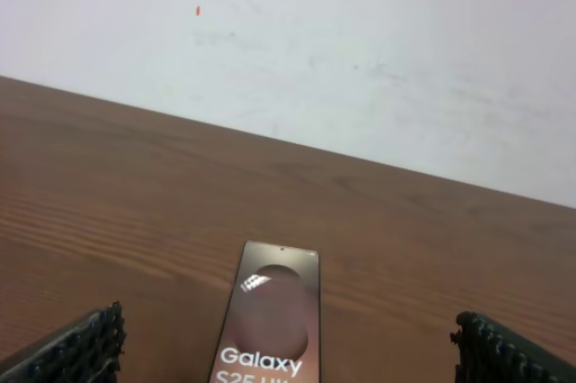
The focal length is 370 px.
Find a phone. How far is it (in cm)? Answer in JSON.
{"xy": [267, 358], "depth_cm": 25.8}
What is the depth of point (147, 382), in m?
0.23
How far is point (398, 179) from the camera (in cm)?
58.5
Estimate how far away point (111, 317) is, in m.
0.09
